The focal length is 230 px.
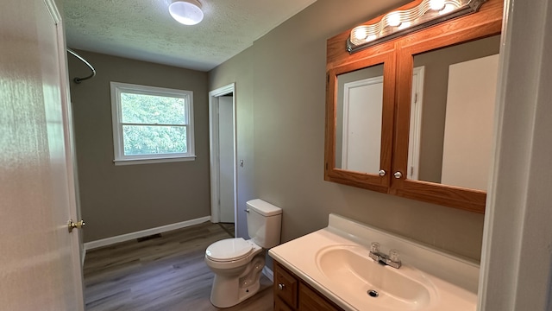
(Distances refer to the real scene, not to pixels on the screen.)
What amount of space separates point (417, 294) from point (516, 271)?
950 millimetres

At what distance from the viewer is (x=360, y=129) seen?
1368 mm

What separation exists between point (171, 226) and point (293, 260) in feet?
8.98

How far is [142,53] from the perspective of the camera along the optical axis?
107 inches

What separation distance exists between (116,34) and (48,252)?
2196 mm

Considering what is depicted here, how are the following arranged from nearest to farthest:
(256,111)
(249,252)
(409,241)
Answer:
(409,241) < (249,252) < (256,111)

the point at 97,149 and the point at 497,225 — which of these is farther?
the point at 97,149

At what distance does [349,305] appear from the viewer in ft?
2.94

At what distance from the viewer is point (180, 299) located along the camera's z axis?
2031 millimetres

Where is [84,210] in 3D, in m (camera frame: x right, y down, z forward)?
(-2.26, 0.65, 2.74)

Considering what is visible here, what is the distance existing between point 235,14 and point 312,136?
3.69 ft

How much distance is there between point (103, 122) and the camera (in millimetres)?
2791

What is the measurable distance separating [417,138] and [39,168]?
1.45 meters

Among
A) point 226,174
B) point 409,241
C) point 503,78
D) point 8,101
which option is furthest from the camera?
point 226,174

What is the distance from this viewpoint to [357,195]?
144cm

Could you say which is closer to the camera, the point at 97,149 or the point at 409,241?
the point at 409,241

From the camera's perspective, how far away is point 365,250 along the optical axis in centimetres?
132

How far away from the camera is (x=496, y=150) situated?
1.04 ft

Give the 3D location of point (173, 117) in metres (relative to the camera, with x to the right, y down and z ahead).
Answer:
(-1.45, -0.53, 3.29)

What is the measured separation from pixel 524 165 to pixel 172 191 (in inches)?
141

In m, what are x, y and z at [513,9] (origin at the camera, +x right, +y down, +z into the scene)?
(0.30, -0.18, 0.29)

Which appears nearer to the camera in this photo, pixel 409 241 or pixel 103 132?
pixel 409 241

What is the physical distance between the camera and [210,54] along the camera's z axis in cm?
273
